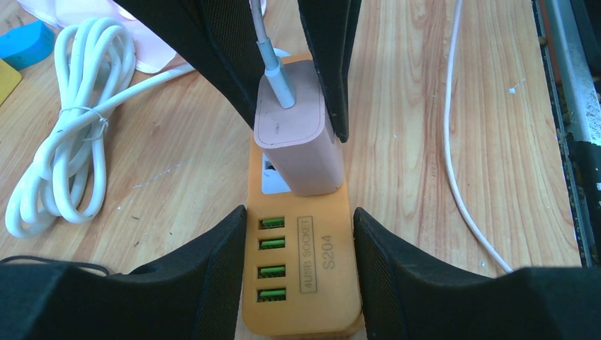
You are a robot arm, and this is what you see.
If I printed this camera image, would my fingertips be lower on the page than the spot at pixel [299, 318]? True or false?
False.
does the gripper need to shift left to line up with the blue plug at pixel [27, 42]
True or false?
true
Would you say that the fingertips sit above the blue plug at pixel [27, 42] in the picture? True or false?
False.
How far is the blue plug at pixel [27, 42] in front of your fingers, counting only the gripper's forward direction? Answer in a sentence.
Projected onto the approach axis, the distance from the fingertips to the blue plug at pixel [27, 42] comes to 218 mm.
